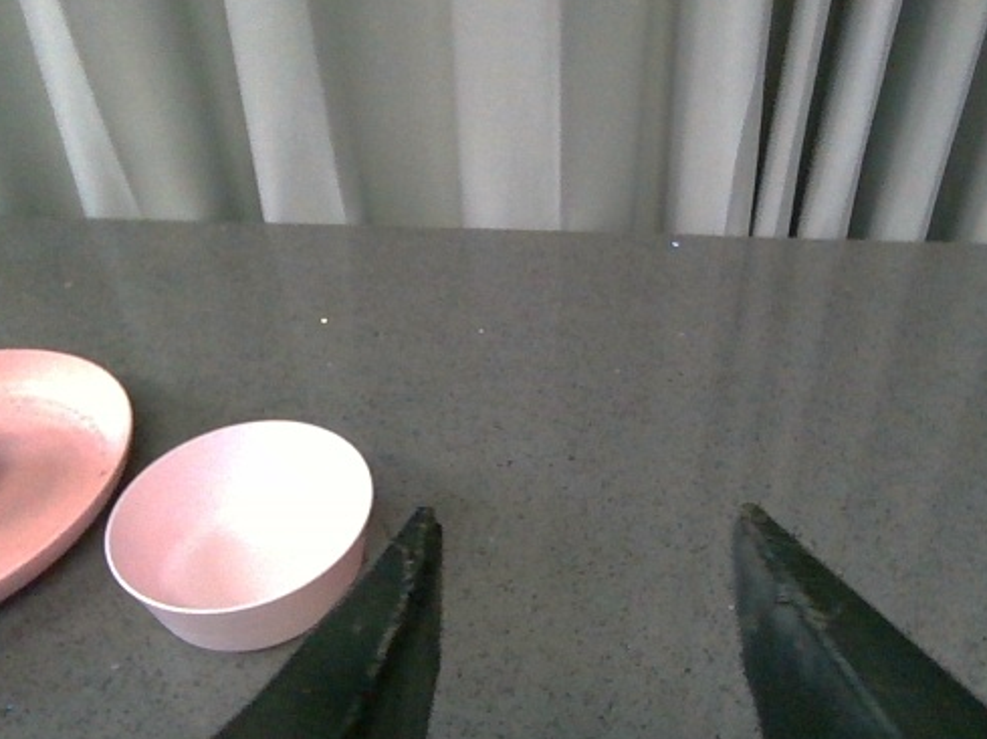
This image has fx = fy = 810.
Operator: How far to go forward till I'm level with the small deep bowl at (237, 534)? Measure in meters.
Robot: 0.231 m
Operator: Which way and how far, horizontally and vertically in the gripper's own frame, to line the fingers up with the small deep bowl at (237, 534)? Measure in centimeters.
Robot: left by 15.5 cm, down by 21.8 cm
